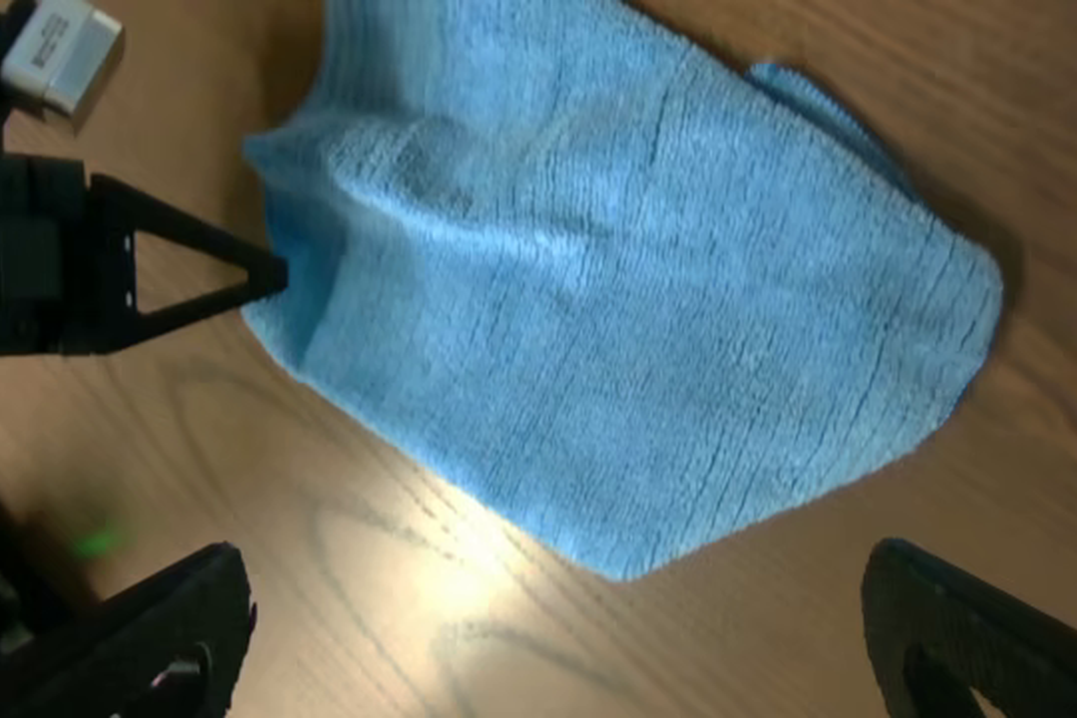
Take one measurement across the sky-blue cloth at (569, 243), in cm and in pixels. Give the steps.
Physical size ≈ 30.3 cm
Endpoints: (318, 81), (900, 456)
Size in pixels = √((900 - 318)² + (456 - 81)²) = 692 px
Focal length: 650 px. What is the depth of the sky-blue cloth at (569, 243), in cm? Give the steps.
Distance = focal length · physical size / size in pixels = 650 · 30.3 / 692 = 28.5 cm
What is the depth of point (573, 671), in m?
0.29
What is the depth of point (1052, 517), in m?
0.22
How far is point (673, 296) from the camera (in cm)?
25.9
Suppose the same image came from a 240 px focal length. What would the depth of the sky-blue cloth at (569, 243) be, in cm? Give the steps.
Distance = focal length · physical size / size in pixels = 240 · 30.3 / 692 = 10.5 cm
